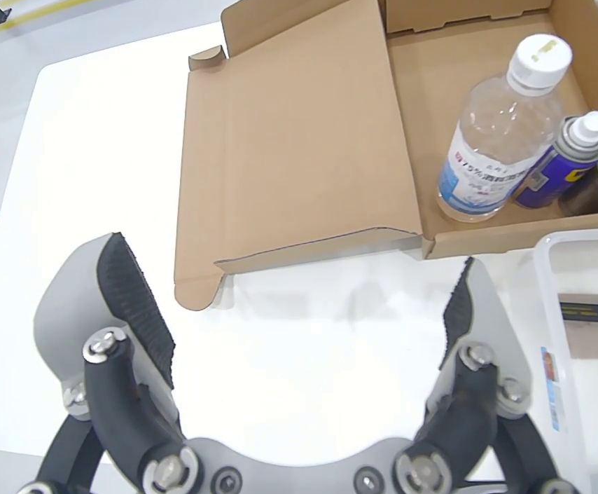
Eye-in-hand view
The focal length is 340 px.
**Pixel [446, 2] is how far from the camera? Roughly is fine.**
About 38cm

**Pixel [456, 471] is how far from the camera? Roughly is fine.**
About 6cm

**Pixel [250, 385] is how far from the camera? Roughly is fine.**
About 34cm

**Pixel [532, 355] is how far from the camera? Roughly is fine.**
About 29cm

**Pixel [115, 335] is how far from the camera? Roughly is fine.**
About 9cm

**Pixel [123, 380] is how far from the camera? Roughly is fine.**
About 8cm

